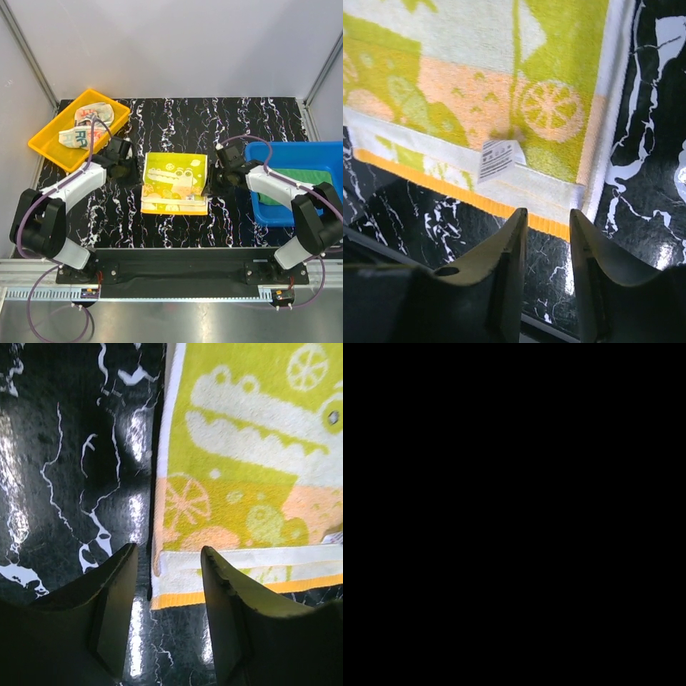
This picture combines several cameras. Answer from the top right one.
In the left-right direction, the white care label at <498, 158> is displaced from the claw by 3 centimetres left.
